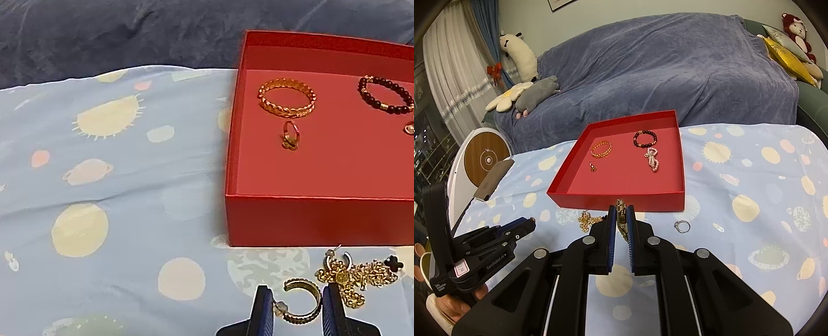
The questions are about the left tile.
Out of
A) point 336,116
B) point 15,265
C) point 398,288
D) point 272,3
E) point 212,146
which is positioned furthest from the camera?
point 272,3

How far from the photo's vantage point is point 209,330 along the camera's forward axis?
183mm

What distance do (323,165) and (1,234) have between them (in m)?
0.27

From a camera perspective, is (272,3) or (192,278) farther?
(272,3)

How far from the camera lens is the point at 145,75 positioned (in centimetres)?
38.7

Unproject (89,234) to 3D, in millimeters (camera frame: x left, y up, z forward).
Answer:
(84, -43, 238)

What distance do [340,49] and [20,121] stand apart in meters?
0.36

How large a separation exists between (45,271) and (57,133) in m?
0.15

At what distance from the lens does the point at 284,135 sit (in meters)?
0.30

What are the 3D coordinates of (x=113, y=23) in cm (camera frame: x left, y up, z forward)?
(23.6, 33.7, 76.7)

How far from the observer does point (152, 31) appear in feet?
2.52

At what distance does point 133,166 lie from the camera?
0.931 ft

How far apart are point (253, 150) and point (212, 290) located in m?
0.13

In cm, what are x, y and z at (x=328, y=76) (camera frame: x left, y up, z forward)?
(-13.2, 10.6, 37.2)

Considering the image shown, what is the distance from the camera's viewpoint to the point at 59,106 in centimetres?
35.8

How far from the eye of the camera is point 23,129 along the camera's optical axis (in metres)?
0.34

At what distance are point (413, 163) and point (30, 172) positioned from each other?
13.29 inches

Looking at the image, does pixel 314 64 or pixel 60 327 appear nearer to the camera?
pixel 60 327

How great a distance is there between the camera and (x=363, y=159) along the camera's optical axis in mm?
275

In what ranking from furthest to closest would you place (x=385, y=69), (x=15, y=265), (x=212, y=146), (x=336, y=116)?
(x=385, y=69) > (x=336, y=116) > (x=212, y=146) > (x=15, y=265)

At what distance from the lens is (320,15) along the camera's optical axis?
709 millimetres

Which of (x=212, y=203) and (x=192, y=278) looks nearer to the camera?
(x=192, y=278)

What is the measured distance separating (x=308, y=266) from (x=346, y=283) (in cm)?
2.6
